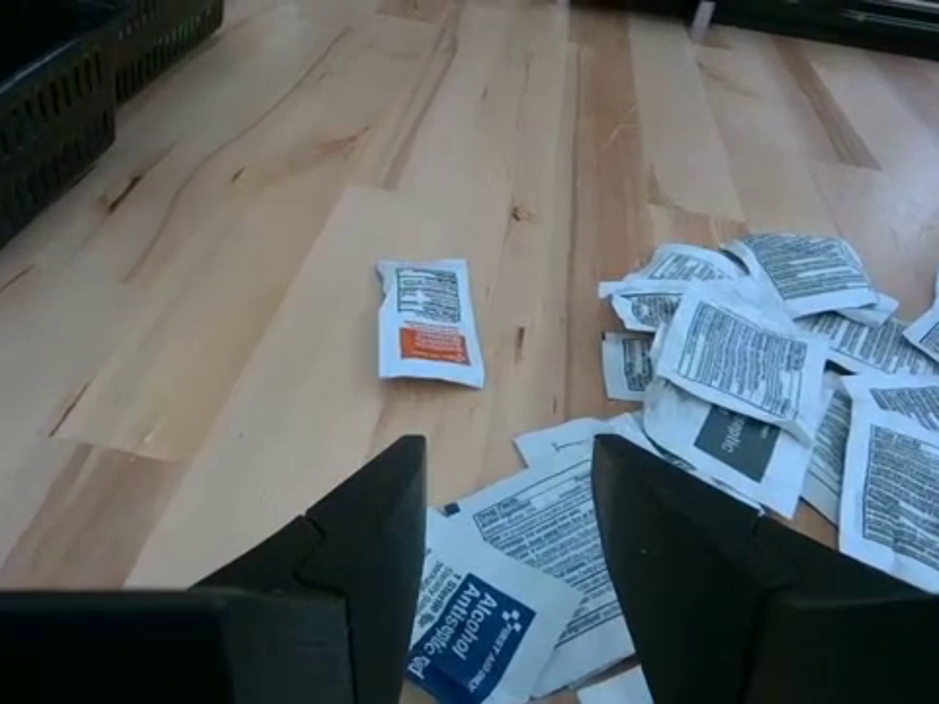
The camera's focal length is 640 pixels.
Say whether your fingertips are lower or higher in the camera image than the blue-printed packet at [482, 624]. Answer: Higher.
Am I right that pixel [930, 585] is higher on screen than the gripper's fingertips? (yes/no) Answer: No.
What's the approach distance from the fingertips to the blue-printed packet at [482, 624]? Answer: 14 millimetres.
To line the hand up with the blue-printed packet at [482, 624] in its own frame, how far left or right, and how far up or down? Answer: Left 4 millimetres, down 47 millimetres.
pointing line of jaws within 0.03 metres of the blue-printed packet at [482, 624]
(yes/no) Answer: No.
